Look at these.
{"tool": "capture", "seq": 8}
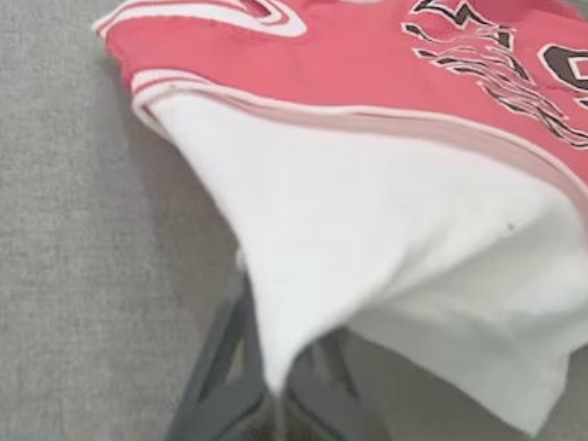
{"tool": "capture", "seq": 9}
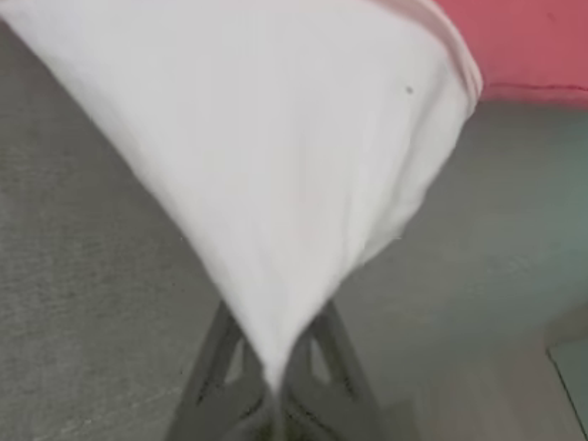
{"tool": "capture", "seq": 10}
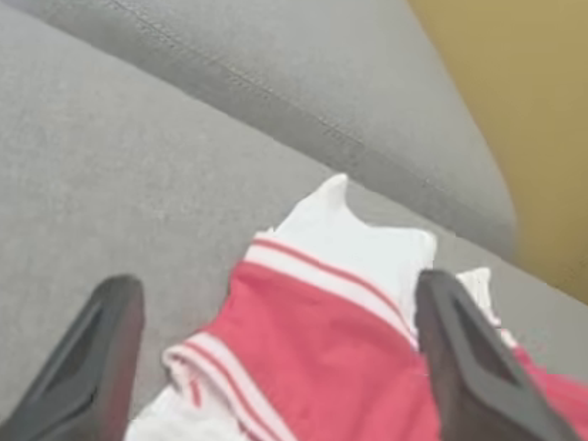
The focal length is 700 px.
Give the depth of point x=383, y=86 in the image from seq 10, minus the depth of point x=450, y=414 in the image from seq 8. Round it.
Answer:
51 cm
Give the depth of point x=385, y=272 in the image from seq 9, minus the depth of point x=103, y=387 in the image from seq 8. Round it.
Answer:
8 cm
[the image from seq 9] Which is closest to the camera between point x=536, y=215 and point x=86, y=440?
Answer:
point x=86, y=440
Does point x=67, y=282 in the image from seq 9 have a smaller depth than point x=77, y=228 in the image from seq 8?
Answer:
yes
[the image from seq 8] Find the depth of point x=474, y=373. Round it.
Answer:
about 15 cm
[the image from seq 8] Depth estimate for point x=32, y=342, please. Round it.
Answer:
about 16 cm
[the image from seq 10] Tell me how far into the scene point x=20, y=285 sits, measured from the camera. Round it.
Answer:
about 23 cm
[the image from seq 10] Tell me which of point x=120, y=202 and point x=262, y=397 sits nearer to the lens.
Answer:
point x=262, y=397
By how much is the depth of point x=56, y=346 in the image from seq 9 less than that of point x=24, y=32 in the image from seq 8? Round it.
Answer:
8 cm
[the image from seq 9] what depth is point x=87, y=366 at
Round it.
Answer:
about 16 cm
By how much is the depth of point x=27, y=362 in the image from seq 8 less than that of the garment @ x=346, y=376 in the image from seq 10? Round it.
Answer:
12 cm
